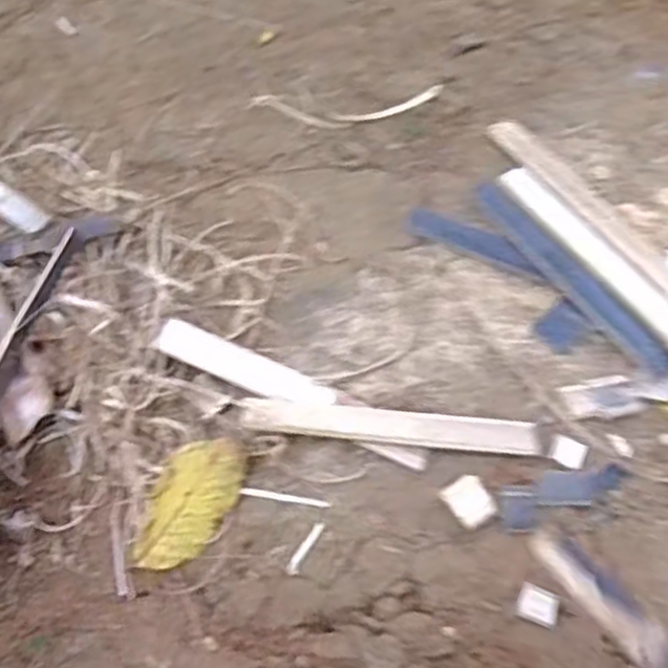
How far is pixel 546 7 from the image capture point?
2.742 feet

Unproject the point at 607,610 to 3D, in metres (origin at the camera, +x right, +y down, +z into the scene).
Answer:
(0.147, 0.159, 0.475)

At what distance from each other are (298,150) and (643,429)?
37.0 cm

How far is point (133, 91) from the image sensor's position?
744 mm

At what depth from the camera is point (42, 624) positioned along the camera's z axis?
1.625 feet

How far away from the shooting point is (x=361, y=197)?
2.272 feet

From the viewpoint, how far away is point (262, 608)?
506mm

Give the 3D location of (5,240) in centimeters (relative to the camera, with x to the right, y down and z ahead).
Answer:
(-29.7, -8.4, 60.3)

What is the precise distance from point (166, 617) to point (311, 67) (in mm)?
558

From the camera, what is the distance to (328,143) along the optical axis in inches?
28.34

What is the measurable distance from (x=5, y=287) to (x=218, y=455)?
0.826 ft

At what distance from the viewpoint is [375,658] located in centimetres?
50.1

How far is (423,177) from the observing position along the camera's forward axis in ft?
2.343

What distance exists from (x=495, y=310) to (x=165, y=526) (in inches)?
12.57

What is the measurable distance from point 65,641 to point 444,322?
38.1cm

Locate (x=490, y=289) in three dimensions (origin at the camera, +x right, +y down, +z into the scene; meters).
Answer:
(0.118, -0.038, 0.653)

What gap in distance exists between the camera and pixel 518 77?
30.89 inches

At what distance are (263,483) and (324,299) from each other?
168 millimetres
